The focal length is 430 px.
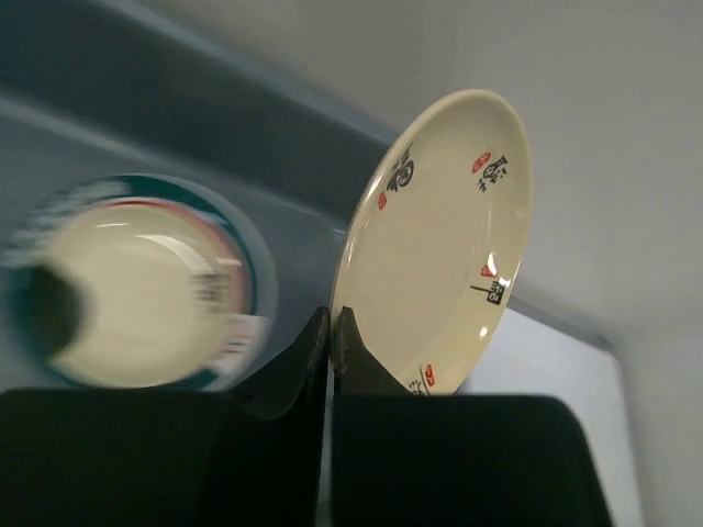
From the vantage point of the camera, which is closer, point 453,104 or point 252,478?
point 252,478

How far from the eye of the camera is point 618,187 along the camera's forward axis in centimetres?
46.2

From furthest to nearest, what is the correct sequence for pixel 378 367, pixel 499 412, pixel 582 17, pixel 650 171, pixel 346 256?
pixel 650 171, pixel 582 17, pixel 346 256, pixel 378 367, pixel 499 412

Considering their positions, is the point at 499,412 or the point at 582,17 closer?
the point at 499,412

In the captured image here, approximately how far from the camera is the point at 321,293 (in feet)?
1.642

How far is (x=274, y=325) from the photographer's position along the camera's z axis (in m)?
0.453

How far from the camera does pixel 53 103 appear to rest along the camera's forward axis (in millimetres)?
368

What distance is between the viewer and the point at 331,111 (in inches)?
15.12

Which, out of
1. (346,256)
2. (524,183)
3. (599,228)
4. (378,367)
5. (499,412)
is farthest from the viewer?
(599,228)

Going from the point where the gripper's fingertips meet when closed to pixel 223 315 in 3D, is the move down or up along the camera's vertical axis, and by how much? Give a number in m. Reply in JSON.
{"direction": "down", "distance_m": 0.026}

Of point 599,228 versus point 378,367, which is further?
point 599,228

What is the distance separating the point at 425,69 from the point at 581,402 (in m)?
0.649

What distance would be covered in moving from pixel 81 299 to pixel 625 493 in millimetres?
860

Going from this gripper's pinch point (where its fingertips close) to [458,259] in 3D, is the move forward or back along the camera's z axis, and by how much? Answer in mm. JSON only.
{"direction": "forward", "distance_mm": 67}

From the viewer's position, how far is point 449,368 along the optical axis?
22.4cm

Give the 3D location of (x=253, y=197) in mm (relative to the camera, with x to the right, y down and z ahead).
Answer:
(-111, -79, 486)

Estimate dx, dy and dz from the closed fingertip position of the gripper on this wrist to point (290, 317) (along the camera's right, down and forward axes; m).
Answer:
(-0.060, 0.038, 0.318)

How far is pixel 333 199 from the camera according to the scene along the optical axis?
0.494m

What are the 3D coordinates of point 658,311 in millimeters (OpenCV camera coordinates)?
(544, 78, 757)

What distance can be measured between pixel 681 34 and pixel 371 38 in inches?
8.73

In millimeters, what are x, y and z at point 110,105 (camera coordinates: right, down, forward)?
(-209, -140, 371)

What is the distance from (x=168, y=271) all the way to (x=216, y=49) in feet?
0.611

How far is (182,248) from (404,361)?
255mm

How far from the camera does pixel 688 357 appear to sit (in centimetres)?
74.6

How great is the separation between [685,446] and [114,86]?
947 millimetres

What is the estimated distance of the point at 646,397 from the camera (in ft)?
2.555

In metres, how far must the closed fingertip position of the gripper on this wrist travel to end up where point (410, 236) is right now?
0.055
